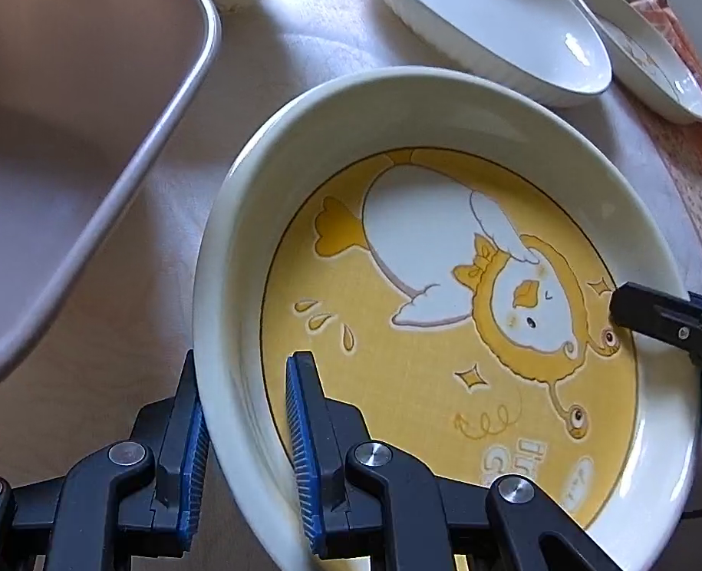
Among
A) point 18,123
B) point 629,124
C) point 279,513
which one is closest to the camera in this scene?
point 279,513

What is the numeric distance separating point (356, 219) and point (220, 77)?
0.09 m

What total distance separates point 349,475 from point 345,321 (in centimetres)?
6.6

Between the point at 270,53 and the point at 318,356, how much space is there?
138mm

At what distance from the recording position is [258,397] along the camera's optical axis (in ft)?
0.39

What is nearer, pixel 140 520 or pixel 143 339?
pixel 140 520

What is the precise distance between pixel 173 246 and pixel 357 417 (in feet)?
0.27

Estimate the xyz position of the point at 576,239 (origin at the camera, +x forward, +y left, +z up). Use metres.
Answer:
(0.193, -0.102, 0.018)

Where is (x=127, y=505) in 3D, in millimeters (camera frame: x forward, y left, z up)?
(68, 36, -38)

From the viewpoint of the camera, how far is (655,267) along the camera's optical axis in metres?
0.18

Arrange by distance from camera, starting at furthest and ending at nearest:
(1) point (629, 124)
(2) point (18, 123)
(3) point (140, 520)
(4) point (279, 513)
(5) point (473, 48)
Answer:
(1) point (629, 124) → (5) point (473, 48) → (2) point (18, 123) → (4) point (279, 513) → (3) point (140, 520)

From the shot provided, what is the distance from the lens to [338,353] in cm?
13.8

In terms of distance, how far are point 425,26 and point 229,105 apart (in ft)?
0.36

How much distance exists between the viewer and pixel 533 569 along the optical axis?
0.06 metres

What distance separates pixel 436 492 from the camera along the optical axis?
0.247ft

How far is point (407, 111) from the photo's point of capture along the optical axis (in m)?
0.17

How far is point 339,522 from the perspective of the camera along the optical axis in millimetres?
72

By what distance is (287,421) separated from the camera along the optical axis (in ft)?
0.36

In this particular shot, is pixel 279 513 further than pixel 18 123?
No

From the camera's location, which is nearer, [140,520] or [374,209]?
[140,520]

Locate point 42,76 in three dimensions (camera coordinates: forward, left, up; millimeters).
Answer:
(130, 107, 75)

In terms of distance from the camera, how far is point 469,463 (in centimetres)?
14.0

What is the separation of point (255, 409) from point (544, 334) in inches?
4.36
